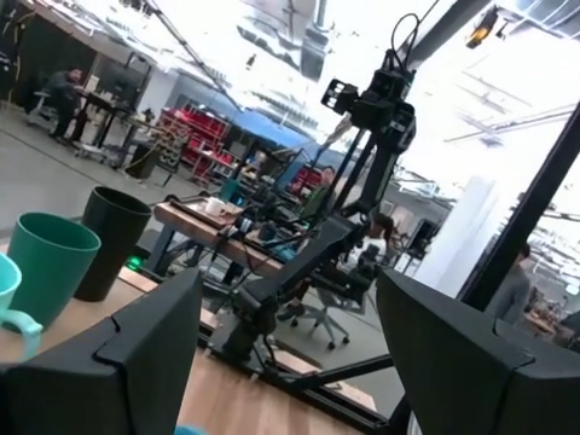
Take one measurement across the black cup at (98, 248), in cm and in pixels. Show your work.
Actual size ≈ 14.1 cm
Edges: (75, 297), (126, 194)
Size in pixels = √((126 - 75)² + (297 - 194)²) = 115 px
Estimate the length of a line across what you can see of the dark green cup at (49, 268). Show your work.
Actual size ≈ 6.9 cm
Edges: (9, 246), (77, 284)
Size in pixels = √((77 - 9)² + (284 - 246)²) = 78 px
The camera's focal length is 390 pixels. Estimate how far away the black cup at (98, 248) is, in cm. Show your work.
Distance = focal length · actual size / size in pixels = 390 · 14.1 / 115 = 47.8 cm
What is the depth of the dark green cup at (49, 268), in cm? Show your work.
Distance = focal length · actual size / size in pixels = 390 · 6.9 / 78 = 34.5 cm
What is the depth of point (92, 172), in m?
5.148
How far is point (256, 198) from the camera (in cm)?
208.1
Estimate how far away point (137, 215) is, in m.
0.470
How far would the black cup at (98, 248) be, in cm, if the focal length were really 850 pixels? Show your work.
Distance = focal length · actual size / size in pixels = 850 · 14.1 / 115 = 104.2 cm
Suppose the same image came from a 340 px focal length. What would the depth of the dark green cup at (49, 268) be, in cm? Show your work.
Distance = focal length · actual size / size in pixels = 340 · 6.9 / 78 = 30.1 cm
